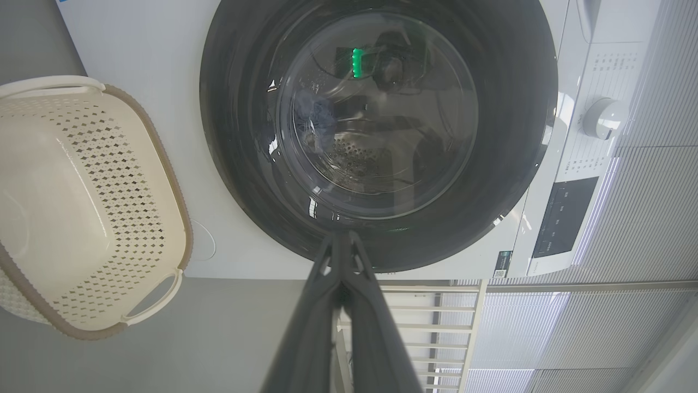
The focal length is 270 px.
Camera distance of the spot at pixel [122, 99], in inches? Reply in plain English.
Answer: The distance between the lens and the spot at pixel [122, 99] is 13.6 in.
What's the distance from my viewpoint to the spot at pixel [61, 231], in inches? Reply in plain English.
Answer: The camera is separated from the spot at pixel [61, 231] by 15.0 in.
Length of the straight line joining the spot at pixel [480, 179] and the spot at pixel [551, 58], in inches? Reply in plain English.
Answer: The spot at pixel [480, 179] and the spot at pixel [551, 58] sit about 6.6 in from each other.
